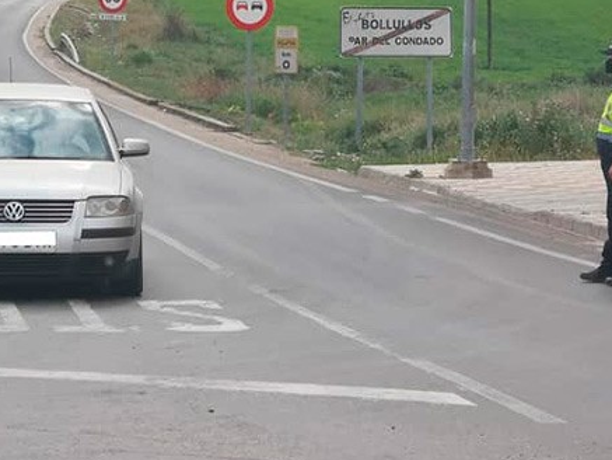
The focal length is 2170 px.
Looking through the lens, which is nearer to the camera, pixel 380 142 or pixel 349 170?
pixel 349 170

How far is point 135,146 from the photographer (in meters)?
16.9

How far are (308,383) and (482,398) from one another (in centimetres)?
105

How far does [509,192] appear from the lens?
26.5m

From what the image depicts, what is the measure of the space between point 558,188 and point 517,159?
7.00m

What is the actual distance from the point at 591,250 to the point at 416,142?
16.8 metres

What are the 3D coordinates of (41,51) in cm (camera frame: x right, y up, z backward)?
(-801, 540, -6584)

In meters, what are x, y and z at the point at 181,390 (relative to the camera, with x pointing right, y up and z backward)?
(-0.65, -0.84, -11.41)

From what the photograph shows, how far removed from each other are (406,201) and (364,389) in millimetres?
14654

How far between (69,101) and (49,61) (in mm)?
44393

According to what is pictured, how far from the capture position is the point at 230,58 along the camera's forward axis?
6955cm

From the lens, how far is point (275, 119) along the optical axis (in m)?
44.3

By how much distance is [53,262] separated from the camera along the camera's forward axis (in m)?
15.6

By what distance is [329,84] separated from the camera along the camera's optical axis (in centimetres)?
6448

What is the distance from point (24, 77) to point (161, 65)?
913 cm

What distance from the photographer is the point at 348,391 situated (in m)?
11.5

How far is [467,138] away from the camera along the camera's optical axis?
98.3 feet

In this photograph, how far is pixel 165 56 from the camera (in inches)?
2635

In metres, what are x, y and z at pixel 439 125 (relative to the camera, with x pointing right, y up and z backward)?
(2.33, 1.83, -38.09)
